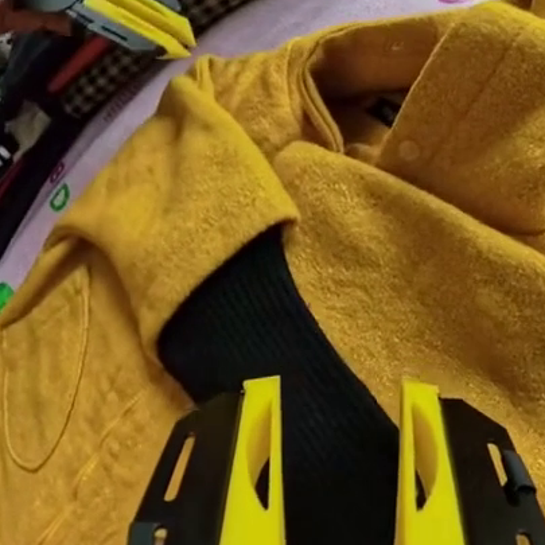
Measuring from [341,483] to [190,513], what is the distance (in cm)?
12.7

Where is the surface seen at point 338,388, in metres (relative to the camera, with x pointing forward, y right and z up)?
(0.190, 0.034, -0.060)

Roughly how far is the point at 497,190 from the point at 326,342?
0.128 meters

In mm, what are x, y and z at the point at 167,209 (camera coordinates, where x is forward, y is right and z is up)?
(305, -84, 53)

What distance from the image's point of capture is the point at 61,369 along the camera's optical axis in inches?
14.73

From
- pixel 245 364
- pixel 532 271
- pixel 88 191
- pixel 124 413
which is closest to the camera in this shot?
pixel 532 271

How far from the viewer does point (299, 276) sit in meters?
0.252

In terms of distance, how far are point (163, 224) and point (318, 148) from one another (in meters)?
0.129

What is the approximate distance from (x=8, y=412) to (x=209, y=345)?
37.2 cm

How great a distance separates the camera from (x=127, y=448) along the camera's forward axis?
11.40 inches

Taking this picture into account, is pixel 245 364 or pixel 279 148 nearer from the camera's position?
pixel 245 364

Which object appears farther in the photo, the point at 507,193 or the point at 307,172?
the point at 307,172

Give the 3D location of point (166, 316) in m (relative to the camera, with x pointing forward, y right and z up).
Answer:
(0.257, -0.074, -0.028)

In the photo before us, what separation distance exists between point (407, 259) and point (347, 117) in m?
0.156

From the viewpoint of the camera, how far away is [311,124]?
316 millimetres

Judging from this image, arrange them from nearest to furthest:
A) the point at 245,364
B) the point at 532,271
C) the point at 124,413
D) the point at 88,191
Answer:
the point at 532,271 → the point at 245,364 → the point at 124,413 → the point at 88,191

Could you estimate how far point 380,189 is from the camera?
0.757 ft

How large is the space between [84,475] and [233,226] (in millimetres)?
273

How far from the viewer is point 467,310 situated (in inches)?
7.14

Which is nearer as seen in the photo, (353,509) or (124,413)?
(353,509)

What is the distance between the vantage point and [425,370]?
194mm

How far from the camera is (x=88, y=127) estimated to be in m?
0.629

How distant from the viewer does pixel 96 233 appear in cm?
38.1
